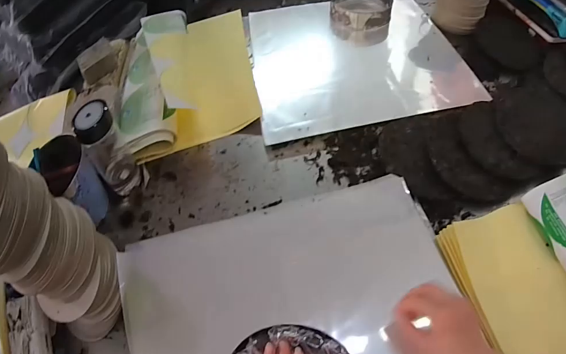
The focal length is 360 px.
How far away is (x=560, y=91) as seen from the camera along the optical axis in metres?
0.595

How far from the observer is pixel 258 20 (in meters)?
0.925

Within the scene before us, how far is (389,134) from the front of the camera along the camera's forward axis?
645 mm

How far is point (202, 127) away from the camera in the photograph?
71.9cm

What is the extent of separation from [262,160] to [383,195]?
24.0 cm

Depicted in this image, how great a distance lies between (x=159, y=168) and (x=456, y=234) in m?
0.563

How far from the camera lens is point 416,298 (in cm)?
35.0

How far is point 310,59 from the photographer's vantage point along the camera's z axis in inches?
31.96

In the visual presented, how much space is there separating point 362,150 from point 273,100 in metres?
0.211

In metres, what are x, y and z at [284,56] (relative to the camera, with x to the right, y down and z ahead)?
(-0.007, -0.281, 0.815)

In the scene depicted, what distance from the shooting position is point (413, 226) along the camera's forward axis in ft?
1.750

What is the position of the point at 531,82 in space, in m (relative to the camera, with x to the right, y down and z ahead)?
(0.555, -0.219, 0.645)

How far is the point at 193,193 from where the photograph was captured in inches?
25.70

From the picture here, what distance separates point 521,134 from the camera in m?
0.556

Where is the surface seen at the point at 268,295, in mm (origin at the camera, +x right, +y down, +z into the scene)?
(-30, 173, 511)
